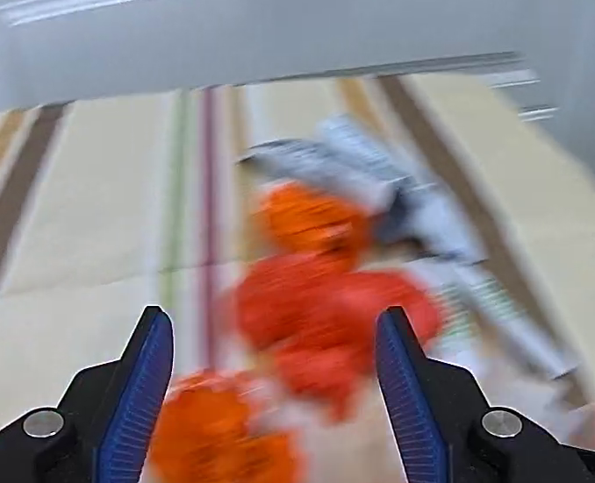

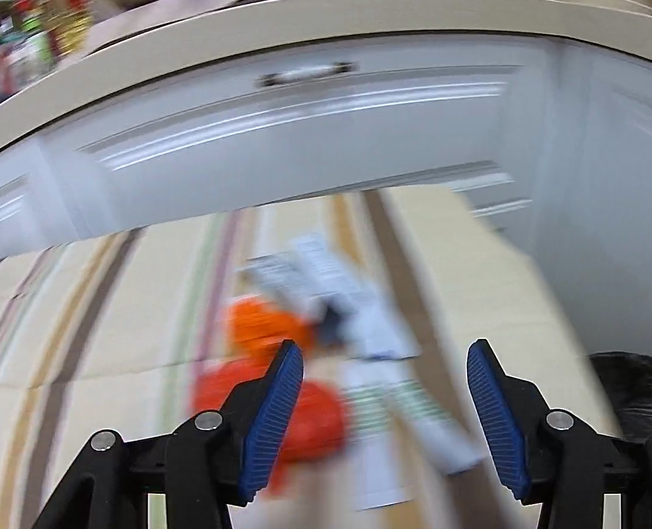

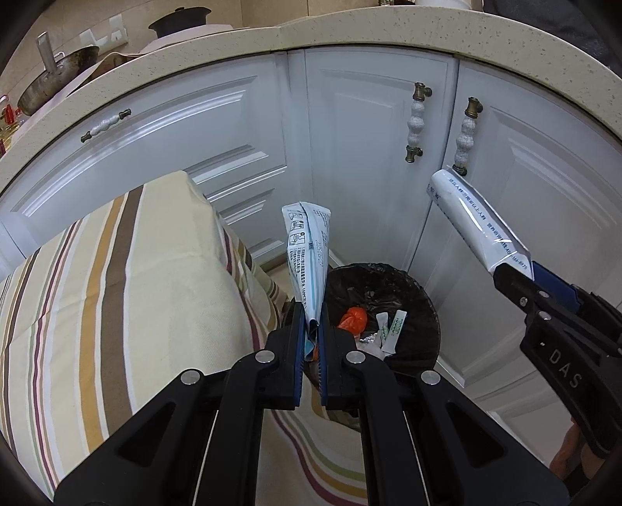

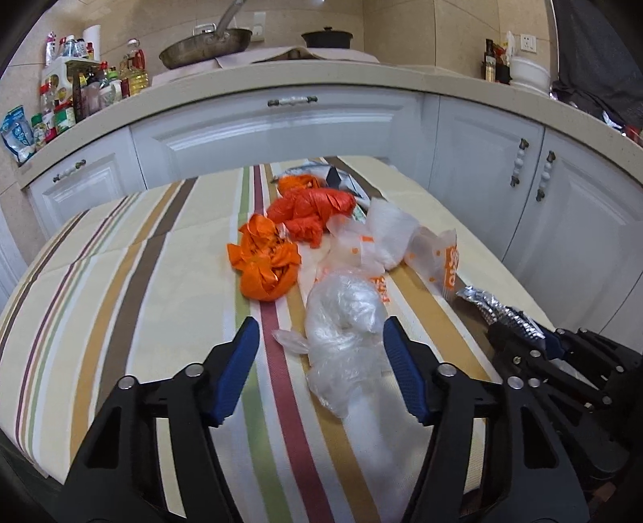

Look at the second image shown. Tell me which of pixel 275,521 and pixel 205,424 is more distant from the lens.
pixel 275,521
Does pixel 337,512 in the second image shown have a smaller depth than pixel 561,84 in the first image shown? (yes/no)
yes
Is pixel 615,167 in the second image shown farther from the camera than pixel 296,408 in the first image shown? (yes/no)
yes
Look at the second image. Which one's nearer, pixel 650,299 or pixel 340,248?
pixel 340,248
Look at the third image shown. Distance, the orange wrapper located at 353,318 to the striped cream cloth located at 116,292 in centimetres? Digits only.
36.7
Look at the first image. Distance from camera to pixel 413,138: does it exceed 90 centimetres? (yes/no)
no
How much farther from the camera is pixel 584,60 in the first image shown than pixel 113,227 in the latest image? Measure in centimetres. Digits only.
34.9
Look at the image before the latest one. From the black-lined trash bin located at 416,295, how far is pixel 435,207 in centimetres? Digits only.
17.1
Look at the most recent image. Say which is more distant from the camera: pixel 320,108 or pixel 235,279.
pixel 320,108
